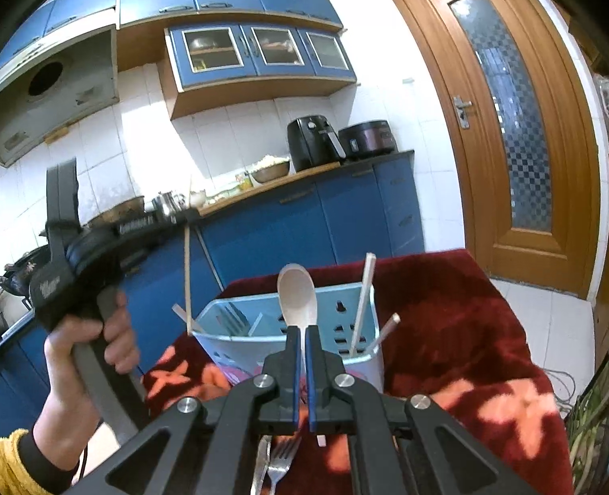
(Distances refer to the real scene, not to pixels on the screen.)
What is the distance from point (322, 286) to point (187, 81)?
0.967 metres

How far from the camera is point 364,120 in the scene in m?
1.445

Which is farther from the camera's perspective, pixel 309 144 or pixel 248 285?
pixel 309 144

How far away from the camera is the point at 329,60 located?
1164 mm

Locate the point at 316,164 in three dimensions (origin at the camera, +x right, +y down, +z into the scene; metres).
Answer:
(0.058, -0.409, 1.163)

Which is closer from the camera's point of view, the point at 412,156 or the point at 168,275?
the point at 168,275

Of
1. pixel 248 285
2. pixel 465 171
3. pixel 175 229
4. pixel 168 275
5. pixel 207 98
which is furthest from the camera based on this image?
pixel 465 171

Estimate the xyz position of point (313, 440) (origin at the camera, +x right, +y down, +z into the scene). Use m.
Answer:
(0.009, 0.178, 0.177)

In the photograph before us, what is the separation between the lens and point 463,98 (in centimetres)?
90.2

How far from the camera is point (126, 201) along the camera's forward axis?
0.663 meters

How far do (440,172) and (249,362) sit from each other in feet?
4.642

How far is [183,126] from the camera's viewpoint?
1.050 m

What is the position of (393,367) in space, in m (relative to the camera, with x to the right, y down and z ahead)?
(0.105, 0.137, 0.249)

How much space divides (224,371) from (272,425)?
0.217 metres

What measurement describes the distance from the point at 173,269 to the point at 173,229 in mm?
525

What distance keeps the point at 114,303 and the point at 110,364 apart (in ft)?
0.149

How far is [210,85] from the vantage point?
32.74 inches

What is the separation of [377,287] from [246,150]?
114.1 centimetres

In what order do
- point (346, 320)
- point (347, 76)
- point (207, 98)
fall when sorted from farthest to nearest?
point (347, 76) → point (207, 98) → point (346, 320)

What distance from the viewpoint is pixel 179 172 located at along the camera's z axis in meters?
1.071

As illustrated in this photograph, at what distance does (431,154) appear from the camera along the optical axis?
1208 mm

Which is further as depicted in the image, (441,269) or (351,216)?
(351,216)

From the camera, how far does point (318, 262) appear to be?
96.8 centimetres
